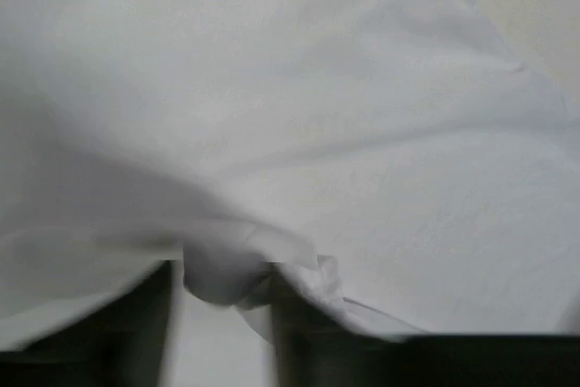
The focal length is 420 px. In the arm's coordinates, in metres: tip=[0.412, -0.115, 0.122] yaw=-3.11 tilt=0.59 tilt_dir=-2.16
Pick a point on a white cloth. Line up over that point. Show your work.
White cloth: pixel (351, 103)
Where the gripper would land: (160, 184)
Error right in the picture ≈ 0.123 m
Error up in the picture ≈ 0.040 m
Picture right, in the arm's axes = (cos(yaw), sin(yaw)) = (cos(-3.11), sin(-3.11)) = (-1.000, -0.032)
Picture up, in the arm's axes = (-sin(yaw), cos(yaw)) = (0.032, -1.000)
Move = error right * picture right + error up * picture up = 0.123 * (-1.000, -0.032) + 0.040 * (0.032, -1.000) = (-0.122, -0.044) m
New position = tip + move = (0.412, -0.115) + (-0.122, -0.044) = (0.290, -0.159) m
Length of the move = sqrt((-0.122)^2 + (-0.044)^2) = 0.130 m
Lined up already (within 0.02 m)? 0.130 >= 0.02, so no
